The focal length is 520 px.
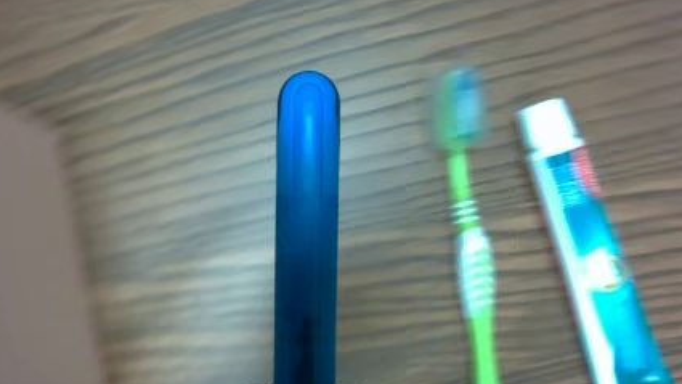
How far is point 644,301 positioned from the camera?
0.242 m

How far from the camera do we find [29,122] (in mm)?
209

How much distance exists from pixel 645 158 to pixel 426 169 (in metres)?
0.100

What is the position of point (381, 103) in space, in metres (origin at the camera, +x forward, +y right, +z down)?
(0.244, 0.018, -0.040)

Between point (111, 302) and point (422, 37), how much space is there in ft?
0.617

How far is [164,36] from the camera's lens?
241mm

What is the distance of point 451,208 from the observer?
9.50 inches

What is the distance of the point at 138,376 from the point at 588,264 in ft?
0.666

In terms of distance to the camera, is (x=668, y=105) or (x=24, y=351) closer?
(x=24, y=351)

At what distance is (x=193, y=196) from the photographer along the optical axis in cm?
23.5

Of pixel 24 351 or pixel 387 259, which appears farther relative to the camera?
pixel 387 259

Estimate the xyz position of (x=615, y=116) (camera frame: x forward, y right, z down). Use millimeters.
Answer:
(250, 124, -34)

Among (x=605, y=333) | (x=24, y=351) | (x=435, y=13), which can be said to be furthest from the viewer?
(x=435, y=13)

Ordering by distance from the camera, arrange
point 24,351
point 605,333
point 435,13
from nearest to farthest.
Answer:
point 24,351
point 605,333
point 435,13

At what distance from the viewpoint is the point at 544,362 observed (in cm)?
23.7

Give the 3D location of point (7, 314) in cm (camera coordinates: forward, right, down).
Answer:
(16.0, -11.0, 4.0)

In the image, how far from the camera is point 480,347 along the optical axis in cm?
23.3

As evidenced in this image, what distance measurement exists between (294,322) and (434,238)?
0.165m

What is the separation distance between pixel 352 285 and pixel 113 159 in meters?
0.124

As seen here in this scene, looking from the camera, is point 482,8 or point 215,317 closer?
point 215,317

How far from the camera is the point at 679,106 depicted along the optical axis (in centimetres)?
25.2

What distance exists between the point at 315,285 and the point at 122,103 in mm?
191

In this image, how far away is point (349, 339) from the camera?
233 mm
